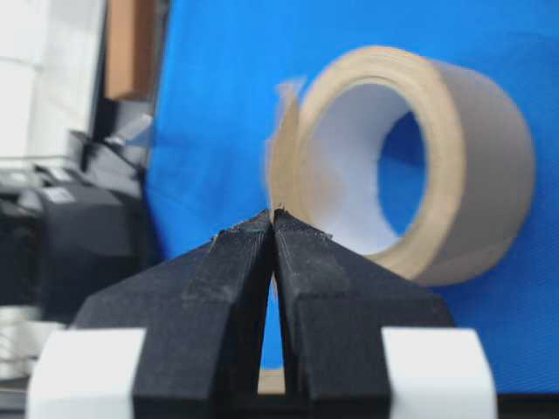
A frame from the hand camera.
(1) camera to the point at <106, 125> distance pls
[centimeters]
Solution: Roughly 60.2 centimeters.
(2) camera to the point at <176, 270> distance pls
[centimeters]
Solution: Roughly 9.2 centimeters.
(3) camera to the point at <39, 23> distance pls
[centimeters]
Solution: Roughly 306.7 centimeters.
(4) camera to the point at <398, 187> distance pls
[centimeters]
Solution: Roughly 27.7 centimeters.
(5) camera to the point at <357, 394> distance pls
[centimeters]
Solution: Roughly 6.2 centimeters.
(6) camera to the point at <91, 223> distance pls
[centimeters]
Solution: Roughly 46.8 centimeters.
